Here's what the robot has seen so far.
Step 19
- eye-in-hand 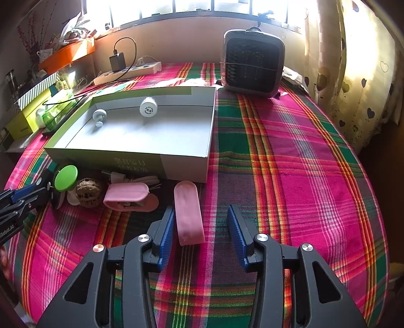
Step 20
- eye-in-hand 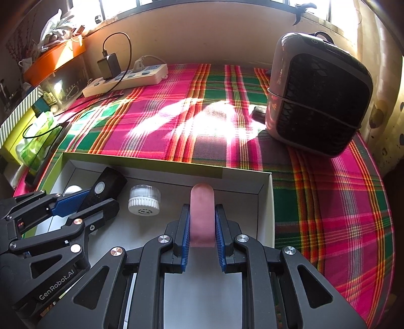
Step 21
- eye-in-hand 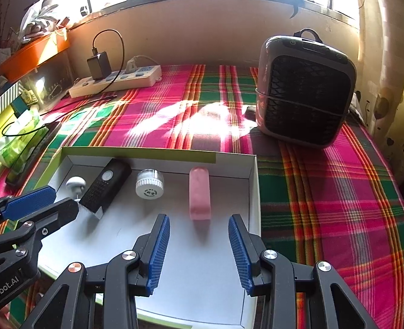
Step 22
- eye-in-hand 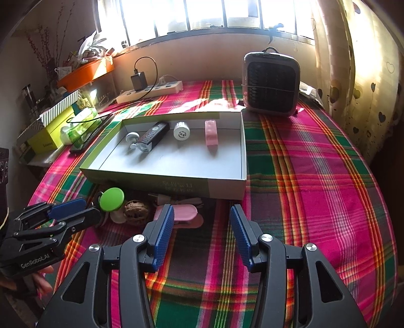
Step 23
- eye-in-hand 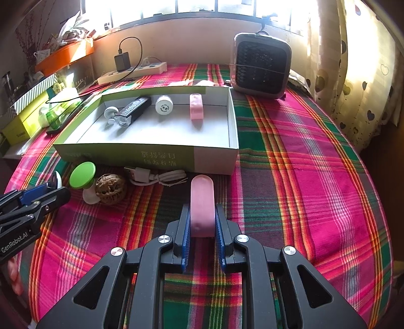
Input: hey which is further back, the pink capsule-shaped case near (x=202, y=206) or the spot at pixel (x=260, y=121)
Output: spot at pixel (x=260, y=121)
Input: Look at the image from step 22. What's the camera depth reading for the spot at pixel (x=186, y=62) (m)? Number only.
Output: 0.489
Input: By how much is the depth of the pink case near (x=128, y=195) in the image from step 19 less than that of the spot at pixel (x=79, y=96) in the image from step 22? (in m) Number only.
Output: 0.298
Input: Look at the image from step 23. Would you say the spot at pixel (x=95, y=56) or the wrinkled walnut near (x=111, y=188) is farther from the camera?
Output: spot at pixel (x=95, y=56)
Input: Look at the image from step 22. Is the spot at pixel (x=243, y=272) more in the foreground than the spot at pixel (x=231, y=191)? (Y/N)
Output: Y.
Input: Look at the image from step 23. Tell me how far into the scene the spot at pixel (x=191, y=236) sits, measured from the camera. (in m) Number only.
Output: 0.105
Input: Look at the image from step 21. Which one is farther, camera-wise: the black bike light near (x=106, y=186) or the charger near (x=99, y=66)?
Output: charger
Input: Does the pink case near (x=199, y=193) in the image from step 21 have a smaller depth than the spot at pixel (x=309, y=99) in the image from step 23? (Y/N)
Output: Y.
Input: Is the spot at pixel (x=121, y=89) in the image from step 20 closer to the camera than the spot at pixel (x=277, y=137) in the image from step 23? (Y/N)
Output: N.
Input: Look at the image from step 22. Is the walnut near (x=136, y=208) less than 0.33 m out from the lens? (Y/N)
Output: Y.
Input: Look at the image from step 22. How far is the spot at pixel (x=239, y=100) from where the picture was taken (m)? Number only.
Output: 0.345
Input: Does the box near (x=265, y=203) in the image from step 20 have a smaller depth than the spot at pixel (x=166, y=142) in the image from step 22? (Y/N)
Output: Y.
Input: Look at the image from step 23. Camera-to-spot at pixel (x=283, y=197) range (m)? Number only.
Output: 0.136
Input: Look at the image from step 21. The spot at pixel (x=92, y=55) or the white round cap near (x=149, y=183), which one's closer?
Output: white round cap near (x=149, y=183)
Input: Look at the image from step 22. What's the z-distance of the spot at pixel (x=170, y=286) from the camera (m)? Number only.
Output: 0.110
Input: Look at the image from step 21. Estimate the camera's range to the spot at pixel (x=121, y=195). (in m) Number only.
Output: 0.183
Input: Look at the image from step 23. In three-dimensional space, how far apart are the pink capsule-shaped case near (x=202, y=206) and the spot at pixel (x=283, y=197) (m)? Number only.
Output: 0.085
